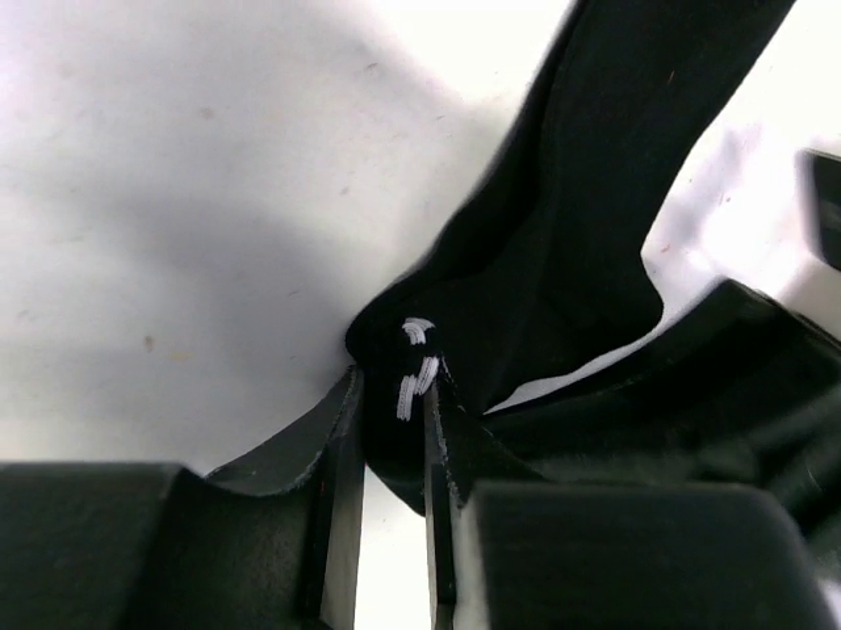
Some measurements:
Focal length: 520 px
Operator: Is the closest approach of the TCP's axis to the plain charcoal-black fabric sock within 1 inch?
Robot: nope
